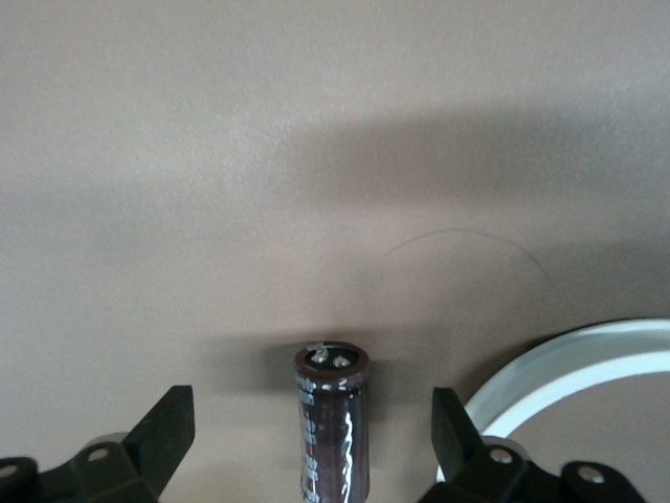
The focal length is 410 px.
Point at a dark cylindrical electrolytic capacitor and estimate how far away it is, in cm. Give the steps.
Position in the image: (331, 369)
Endpoints: (300, 422), (366, 422)
Size in pixels = 366 − 300 = 66 px
Actual size ≈ 2.6 cm
Depth = focal length × actual size ÷ size in pixels = 410 × 2.6 ÷ 66 = 16.2 cm
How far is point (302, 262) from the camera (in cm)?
16.5
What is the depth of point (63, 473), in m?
0.103
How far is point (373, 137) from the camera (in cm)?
15.1
